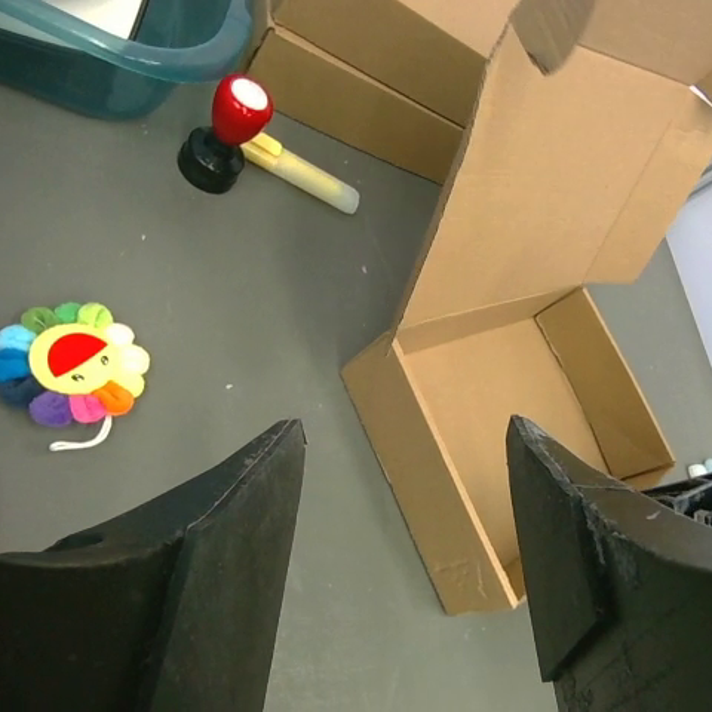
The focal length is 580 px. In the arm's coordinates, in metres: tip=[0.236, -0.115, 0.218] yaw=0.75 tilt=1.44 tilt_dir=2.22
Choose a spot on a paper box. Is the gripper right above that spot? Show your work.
Paper box: pixel (591, 140)
Spot straight below the gripper: (160, 562)
Gap right in the picture ≈ 0.177 m
Gap up in the picture ≈ 0.271 m
Picture right, in the arm's axes = (cos(yaw), sin(yaw)) = (cos(0.75), sin(0.75)) = (0.732, 0.682)
Picture up, in the arm's axes = (-sin(yaw), cos(yaw)) = (-0.682, 0.732)
Move = gap right · picture right + gap up · picture up = 0.177 · (0.732, 0.682) + 0.271 · (-0.682, 0.732) = (-0.055, 0.319) m
New position = tip + move = (0.236, -0.115) + (-0.055, 0.319) = (0.181, 0.204) m
Distance to move = √((-0.055)² + 0.319²) = 0.324 m
Lined up (within 0.02 m)? 0.324 ≥ 0.02, so no
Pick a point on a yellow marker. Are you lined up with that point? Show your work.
Yellow marker: pixel (264, 152)
Spot straight below the gripper: (160, 562)
Gap right in the picture ≈ 0.007 m
Gap up in the picture ≈ 0.289 m
Picture right, in the arm's axes = (cos(yaw), sin(yaw)) = (cos(0.75), sin(0.75)) = (0.732, 0.682)
Picture up, in the arm's axes = (-sin(yaw), cos(yaw)) = (-0.682, 0.732)
Move = gap right · picture right + gap up · picture up = 0.007 · (0.732, 0.682) + 0.289 · (-0.682, 0.732) = (-0.192, 0.216) m
New position = tip + move = (0.236, -0.115) + (-0.192, 0.216) = (0.044, 0.101) m
Distance to move = √((-0.192)² + 0.216²) = 0.289 m
Lined up (within 0.02 m)? 0.289 ≥ 0.02, so no
